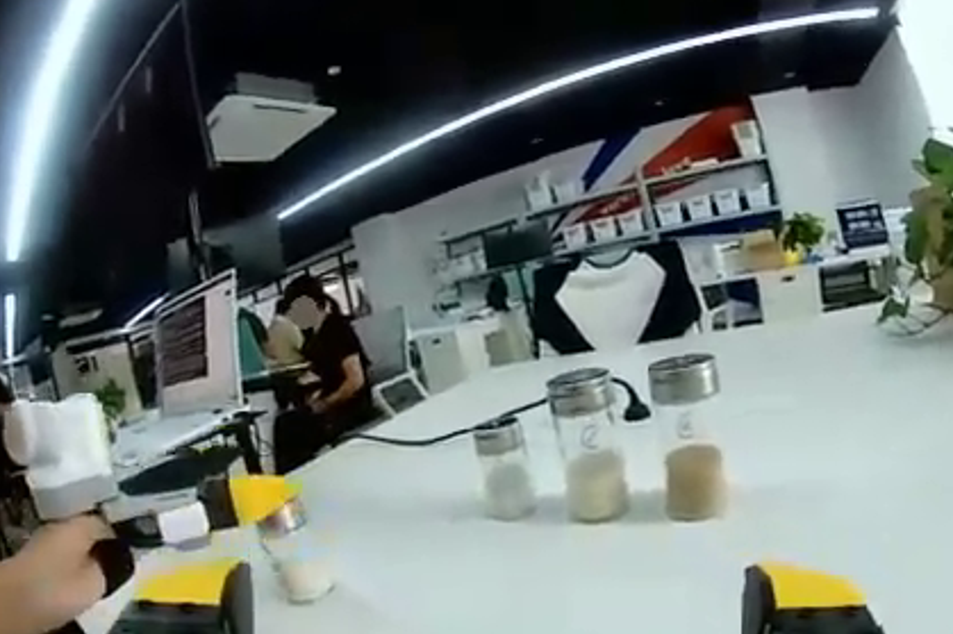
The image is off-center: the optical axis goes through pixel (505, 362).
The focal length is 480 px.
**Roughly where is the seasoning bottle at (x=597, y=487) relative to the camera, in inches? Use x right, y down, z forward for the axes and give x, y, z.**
3.2, 4.2, 14.7

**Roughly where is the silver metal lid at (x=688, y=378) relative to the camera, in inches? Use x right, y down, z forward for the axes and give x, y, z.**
5.3, 0.7, 12.7

